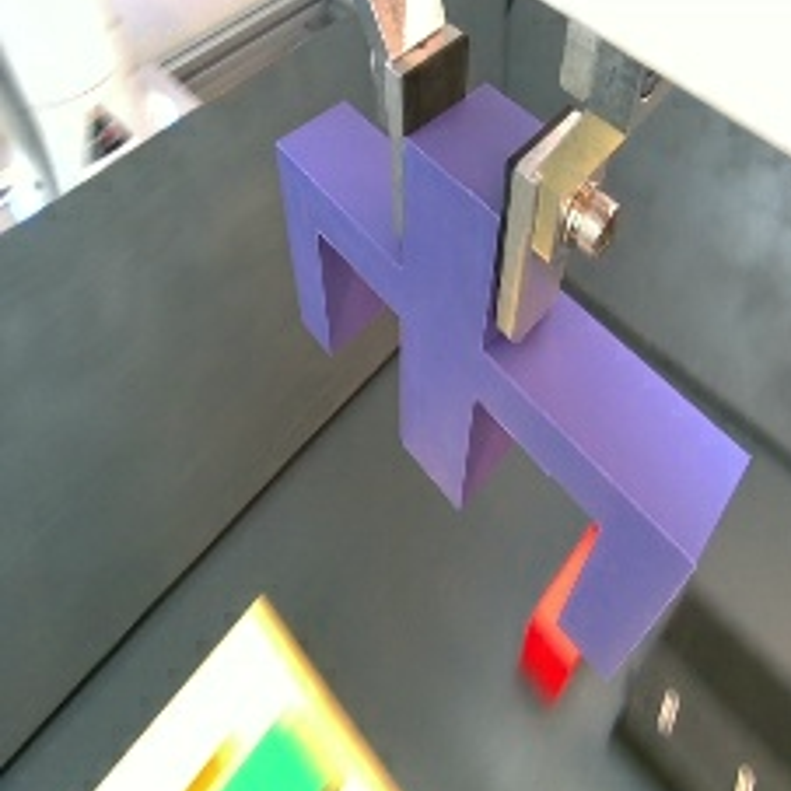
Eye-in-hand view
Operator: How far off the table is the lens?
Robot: 0.39m
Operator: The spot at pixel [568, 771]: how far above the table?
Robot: 0.00m
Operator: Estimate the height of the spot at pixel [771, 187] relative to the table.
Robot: 0.11m
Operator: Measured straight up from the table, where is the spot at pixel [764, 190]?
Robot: 0.10m
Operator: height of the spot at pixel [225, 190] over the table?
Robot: 0.13m
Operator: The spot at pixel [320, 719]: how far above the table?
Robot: 0.05m
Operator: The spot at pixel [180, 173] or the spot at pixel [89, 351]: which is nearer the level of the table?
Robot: the spot at pixel [89, 351]
